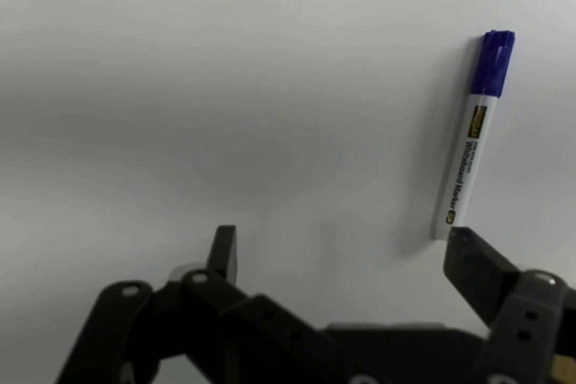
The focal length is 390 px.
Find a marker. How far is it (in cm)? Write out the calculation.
Pixel: (464, 159)
Opposite edges: (443, 239), (501, 31)
Size in pixels = sqrt((501 - 443)^2 + (239 - 31)^2) = 216 px
True size: about 13.0 cm
Depth = focal length * true size / size in pixels = 390 * 13.0 / 216 = 23.5 cm
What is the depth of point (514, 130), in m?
0.254
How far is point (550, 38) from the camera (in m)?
0.242
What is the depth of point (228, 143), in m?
0.238
